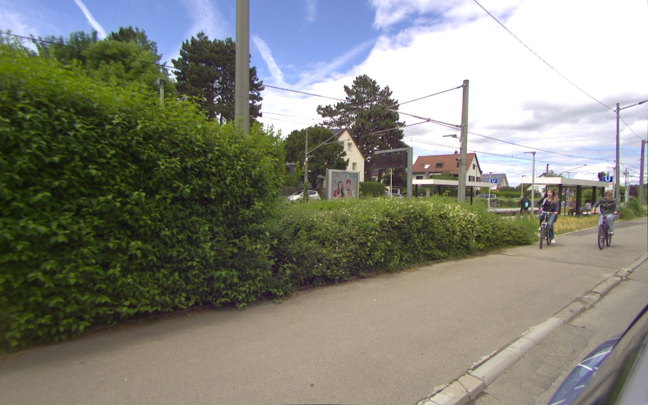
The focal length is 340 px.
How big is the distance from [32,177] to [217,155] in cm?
178

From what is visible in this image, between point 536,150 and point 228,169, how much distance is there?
21.6 m

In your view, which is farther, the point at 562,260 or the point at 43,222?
the point at 562,260

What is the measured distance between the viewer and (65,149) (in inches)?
122

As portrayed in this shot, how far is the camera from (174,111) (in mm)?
3832

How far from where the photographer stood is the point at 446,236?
8.05 meters

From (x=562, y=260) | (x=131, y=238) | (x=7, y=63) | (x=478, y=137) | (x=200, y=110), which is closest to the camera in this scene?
(x=7, y=63)

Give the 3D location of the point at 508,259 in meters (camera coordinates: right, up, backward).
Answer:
(4.56, -1.42, -8.10)

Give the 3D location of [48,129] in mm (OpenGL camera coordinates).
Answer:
(-2447, 596, -3019)

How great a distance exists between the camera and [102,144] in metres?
3.40

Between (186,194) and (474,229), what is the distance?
24.7 feet

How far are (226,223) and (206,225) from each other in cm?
29

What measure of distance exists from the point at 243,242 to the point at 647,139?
55.0 metres

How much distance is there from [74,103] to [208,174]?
4.85ft

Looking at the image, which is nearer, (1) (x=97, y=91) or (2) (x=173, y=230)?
(1) (x=97, y=91)

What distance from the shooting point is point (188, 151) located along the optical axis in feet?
12.7

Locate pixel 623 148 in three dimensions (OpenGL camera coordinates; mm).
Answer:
(23195, 3670, -25612)

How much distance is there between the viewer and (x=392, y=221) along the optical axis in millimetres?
6796

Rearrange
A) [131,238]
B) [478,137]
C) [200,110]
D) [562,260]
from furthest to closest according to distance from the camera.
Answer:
1. [478,137]
2. [562,260]
3. [200,110]
4. [131,238]

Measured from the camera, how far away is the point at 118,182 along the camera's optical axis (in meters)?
3.51

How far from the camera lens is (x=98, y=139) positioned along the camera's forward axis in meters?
3.33

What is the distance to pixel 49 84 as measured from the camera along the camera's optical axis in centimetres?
307

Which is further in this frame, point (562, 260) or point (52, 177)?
point (562, 260)
